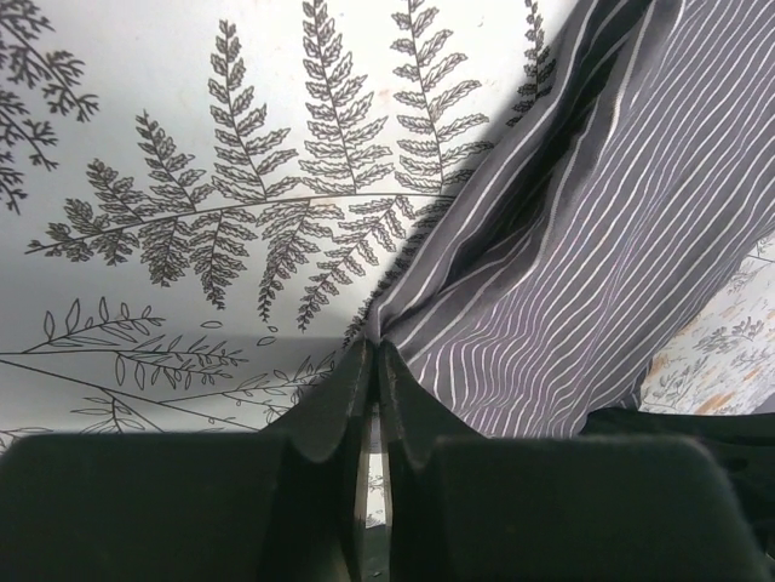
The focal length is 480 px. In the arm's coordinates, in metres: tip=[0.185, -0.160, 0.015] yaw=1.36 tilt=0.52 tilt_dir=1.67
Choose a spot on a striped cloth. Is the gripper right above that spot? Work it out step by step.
Striped cloth: at (612, 212)
Spot straight below the gripper: (369, 346)
Gap right in the picture ≈ 0.081 m
Gap up in the picture ≈ 0.033 m
Picture right, in the arm's axes = (cos(yaw), sin(yaw)) = (cos(1.36), sin(1.36)) = (0.209, 0.978)
Picture up, in the arm's axes = (-sin(yaw), cos(yaw)) = (-0.978, 0.209)
Move = gap right · picture right + gap up · picture up = 0.081 · (0.209, 0.978) + 0.033 · (-0.978, 0.209) = (-0.015, 0.086) m
New position = tip + move = (0.185, -0.160) + (-0.015, 0.086) = (0.170, -0.074) m
Distance to move = √((-0.015)² + 0.086²) = 0.087 m
Lined up (within 0.02 m)? 0.087 ≥ 0.02, so no
